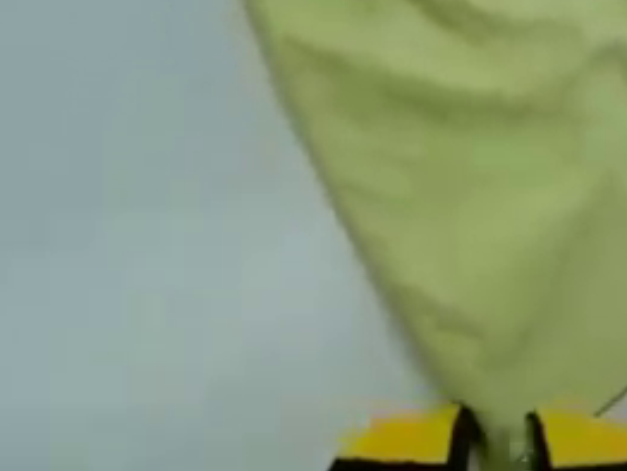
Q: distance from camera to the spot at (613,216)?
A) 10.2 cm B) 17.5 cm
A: B
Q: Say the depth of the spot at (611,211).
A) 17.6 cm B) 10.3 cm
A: A
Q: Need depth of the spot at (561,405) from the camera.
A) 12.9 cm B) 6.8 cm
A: A
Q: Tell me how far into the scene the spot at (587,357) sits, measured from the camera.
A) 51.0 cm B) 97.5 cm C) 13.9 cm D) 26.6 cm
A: C
